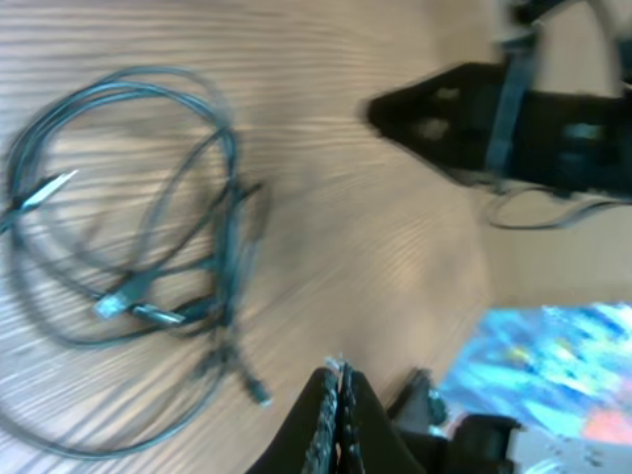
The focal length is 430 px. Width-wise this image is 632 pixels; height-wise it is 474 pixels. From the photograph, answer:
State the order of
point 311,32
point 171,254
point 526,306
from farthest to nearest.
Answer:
point 526,306, point 311,32, point 171,254

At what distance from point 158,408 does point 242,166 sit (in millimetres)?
215

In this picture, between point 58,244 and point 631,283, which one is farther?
point 631,283

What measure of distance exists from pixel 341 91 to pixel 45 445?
0.469m

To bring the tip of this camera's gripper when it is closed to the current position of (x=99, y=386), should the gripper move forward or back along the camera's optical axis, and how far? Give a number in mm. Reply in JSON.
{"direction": "forward", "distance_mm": 187}

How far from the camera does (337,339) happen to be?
48.0cm

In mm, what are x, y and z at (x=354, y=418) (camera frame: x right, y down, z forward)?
(6, 29, 69)

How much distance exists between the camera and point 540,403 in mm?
928

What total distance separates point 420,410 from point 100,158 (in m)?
0.471

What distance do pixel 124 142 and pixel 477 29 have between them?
0.735 m

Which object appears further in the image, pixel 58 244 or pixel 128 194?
pixel 128 194

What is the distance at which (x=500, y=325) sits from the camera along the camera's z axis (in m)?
0.938

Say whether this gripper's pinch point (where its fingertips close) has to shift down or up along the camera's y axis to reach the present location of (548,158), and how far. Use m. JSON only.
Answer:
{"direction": "up", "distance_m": 0.078}

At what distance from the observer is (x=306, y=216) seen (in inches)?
18.30

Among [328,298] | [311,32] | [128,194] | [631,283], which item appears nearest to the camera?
[128,194]

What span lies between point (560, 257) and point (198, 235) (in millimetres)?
749

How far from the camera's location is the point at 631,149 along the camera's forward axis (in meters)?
0.212

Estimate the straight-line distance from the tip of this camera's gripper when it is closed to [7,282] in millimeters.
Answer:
239

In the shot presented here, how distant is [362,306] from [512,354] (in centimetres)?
59.5

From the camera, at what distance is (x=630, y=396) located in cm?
80.6

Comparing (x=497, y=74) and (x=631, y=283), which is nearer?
(x=497, y=74)

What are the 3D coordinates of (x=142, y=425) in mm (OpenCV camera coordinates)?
(-118, 130, 300)

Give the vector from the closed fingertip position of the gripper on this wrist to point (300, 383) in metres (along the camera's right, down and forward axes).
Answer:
(-0.020, 0.111, 0.329)

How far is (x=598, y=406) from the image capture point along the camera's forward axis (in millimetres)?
848

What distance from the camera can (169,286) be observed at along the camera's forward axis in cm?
33.0

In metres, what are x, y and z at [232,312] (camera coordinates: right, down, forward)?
(-0.071, 0.065, 0.372)

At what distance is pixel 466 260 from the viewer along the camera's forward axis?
0.825 m
